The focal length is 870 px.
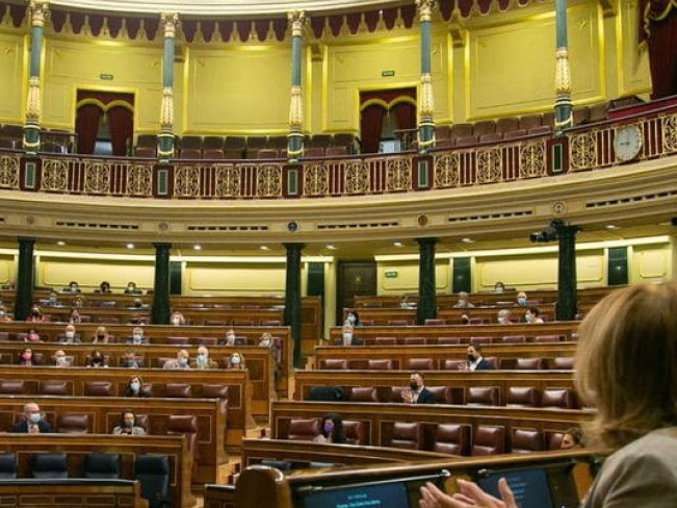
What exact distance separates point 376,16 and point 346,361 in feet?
25.7

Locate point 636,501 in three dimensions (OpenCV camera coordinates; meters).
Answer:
(0.40, 0.33, 1.18)

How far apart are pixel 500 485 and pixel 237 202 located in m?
14.1

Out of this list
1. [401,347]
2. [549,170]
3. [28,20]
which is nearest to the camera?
[401,347]

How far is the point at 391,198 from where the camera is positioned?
14756mm

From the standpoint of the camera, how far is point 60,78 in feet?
59.9

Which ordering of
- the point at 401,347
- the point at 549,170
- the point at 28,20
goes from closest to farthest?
the point at 401,347
the point at 549,170
the point at 28,20

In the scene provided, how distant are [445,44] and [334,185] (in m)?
4.50

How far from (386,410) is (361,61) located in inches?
449

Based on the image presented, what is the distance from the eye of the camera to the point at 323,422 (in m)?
8.22

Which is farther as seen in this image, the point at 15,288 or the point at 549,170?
the point at 15,288

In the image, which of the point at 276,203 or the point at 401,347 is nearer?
the point at 401,347

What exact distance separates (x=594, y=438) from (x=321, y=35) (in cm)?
1704

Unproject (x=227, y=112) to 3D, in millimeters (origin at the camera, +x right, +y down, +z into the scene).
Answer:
(-2396, -3023, 18618)

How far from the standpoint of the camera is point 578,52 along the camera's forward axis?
652 inches

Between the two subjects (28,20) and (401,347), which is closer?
(401,347)

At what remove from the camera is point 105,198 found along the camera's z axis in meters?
15.4

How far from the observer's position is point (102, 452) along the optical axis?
809 centimetres

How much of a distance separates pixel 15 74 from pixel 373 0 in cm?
775

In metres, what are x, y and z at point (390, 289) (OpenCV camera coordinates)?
(1.05, 0.73, 17.71)

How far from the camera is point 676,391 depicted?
1296 millimetres

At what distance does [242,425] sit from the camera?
33.8 feet

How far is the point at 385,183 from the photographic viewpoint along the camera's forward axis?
15.0 m
